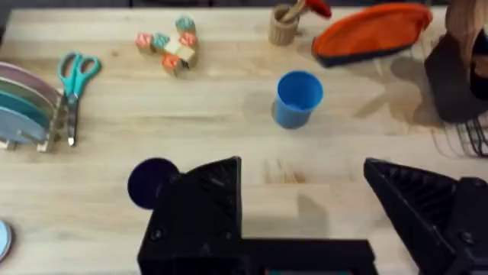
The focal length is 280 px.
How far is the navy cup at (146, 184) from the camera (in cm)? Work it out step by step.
Physical span ≈ 7.5 cm
Endpoints: (134, 202), (165, 159)
Span in pixels = sqrt((165 - 134)^2 + (202 - 159)^2) = 53 px
Depth = focal length * physical span / span in pixels = 280 * 7.5 / 53 = 39.6 cm
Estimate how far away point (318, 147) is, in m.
0.52
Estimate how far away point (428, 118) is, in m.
0.55
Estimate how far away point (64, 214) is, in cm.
47.8
